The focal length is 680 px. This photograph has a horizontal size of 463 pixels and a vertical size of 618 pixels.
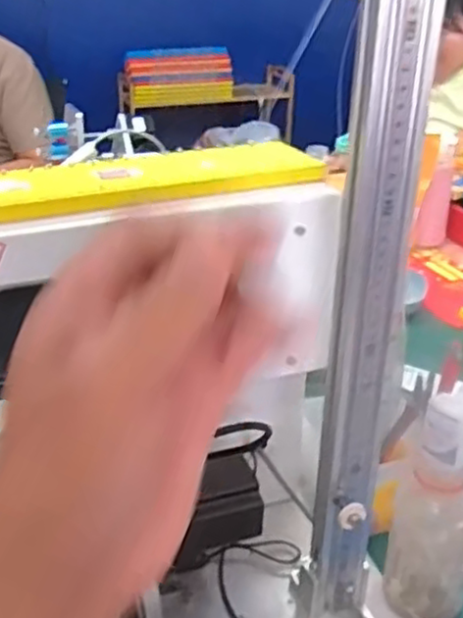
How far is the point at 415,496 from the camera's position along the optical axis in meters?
0.568

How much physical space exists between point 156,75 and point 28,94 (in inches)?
30.30

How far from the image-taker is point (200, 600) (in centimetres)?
58.1

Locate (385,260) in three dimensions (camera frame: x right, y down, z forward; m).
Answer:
(0.095, -0.031, 0.427)

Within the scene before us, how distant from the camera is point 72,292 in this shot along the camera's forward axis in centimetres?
22.4

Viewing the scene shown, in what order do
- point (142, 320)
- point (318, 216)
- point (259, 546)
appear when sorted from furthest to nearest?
point (259, 546) → point (318, 216) → point (142, 320)

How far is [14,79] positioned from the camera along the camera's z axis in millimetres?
1611

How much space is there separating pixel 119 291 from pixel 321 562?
408 mm

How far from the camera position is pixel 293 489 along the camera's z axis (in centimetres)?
65.5

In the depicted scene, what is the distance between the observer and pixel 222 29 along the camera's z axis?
2673 millimetres

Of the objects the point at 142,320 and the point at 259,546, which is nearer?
the point at 142,320

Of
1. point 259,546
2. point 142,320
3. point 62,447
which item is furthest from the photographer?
point 259,546

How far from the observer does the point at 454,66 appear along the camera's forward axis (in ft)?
5.797

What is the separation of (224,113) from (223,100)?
6.9 centimetres

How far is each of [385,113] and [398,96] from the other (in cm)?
1.1

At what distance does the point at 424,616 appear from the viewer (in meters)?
0.594

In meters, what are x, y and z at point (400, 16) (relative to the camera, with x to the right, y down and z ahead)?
(0.088, -0.154, 0.353)

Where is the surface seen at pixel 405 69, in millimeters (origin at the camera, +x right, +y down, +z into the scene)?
(94, -130, 367)

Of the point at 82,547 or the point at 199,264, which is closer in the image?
the point at 82,547

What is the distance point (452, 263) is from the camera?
122.5 centimetres

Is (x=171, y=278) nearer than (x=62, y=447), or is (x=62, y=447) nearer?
(x=62, y=447)

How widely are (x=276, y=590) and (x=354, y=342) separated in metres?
0.266

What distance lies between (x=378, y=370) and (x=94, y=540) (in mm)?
308
